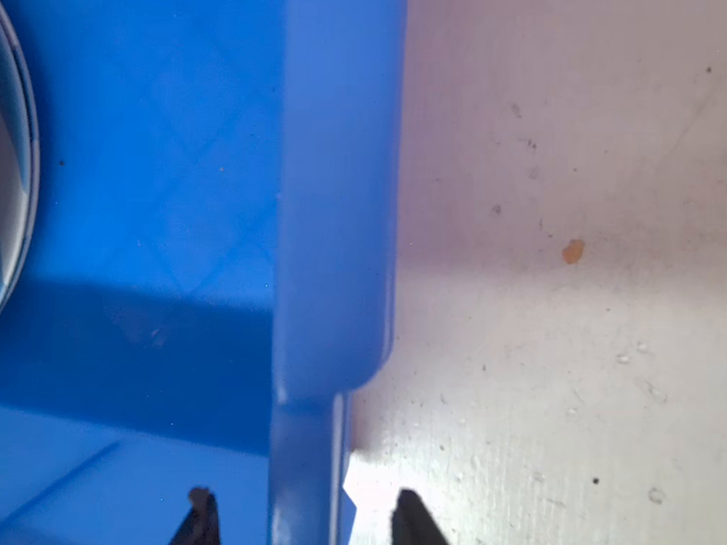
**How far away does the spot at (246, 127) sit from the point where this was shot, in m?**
0.178 meters, roughly.

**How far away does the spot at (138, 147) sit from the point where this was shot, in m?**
0.186 meters, roughly.

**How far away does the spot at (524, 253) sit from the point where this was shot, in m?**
0.170 meters, roughly.

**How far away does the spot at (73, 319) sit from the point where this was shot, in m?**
0.200 meters, roughly.

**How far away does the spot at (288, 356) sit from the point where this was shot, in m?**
0.085 meters, roughly.

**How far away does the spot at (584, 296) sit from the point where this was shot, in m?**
0.168 meters, roughly.

